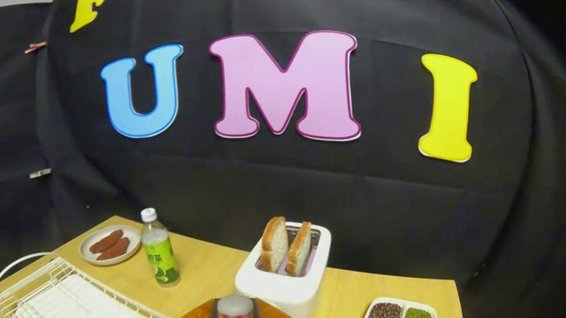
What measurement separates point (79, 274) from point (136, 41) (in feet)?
2.606

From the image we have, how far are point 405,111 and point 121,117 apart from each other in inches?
31.92

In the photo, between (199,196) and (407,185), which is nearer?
(407,185)

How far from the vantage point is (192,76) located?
61.1cm

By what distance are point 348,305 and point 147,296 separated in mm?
433

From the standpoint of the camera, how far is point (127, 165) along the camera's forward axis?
2.428 ft

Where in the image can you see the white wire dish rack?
(69, 312)

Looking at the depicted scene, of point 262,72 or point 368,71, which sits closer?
point 368,71

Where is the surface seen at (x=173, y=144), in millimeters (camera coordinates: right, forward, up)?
(-310, 676, 56)

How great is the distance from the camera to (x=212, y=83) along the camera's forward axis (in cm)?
60.6

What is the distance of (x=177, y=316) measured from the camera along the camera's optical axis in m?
0.368

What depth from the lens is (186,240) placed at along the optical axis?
0.642 m

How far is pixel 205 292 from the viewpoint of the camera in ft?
1.466

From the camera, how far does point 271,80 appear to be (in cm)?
57.6

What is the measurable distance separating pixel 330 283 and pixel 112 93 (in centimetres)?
89.5

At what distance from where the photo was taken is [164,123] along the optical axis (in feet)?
2.176

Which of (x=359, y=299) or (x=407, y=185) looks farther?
(x=407, y=185)

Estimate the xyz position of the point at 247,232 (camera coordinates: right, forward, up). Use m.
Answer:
(-0.099, 0.698, -0.242)
